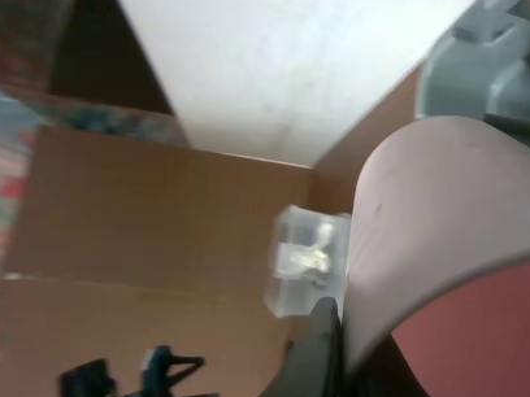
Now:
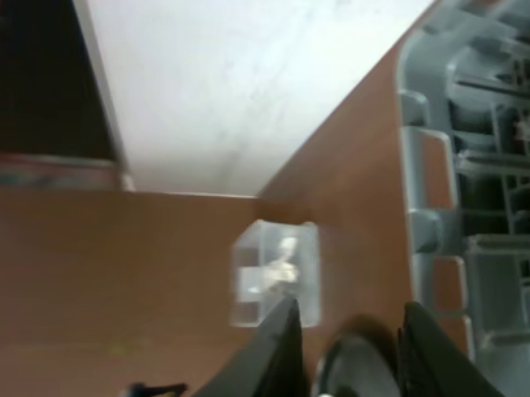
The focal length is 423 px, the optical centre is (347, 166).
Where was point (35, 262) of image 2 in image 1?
[100, 205]
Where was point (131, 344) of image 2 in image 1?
[177, 294]
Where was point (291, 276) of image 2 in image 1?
[323, 266]
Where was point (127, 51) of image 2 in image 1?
[158, 17]
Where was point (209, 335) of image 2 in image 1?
[250, 298]
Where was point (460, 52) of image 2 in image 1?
[510, 66]
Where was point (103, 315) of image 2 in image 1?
[154, 263]
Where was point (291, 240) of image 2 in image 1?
[329, 227]
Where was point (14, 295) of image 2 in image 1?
[81, 232]
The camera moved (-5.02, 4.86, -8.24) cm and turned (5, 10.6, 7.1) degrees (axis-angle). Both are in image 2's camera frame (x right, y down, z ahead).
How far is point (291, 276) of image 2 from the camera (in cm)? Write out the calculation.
Match in image 1: (323, 266)
Lens distortion: small
Without the rotation = (323, 266) rotated by (-5, -10.6, -7.1) degrees = (257, 316)
Disparity in y = 316 - 276 = 40 px
Pixels from centre = 316 - 166 = 150 px
Depth = (focal length × move down - pixels from centre × move ahead) / disparity = (423 × 4.86 - 150 × (-8.24)) / 40 = (2055.78 - (-1236)) / 40 = 3291.78 / 40 = 82.3 cm
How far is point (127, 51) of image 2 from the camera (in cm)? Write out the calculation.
Match in image 1: (158, 17)
Lens distortion: small
Without the rotation = (158, 17) rotated by (-5, -10.6, -7.1) degrees = (44, 75)
Disparity in x = 44 - 127 = -83 px
Pixels from centre = 44 - 347 = -303 px
Depth = (focal length × move right - pixels from centre × move ahead) / disparity = (423 × (-5.02) - (-303) × (-8.24)) / (-83) = (-2123.46 - 2496.72) / (-83) = -4620.18 / (-83) = 55.7 cm
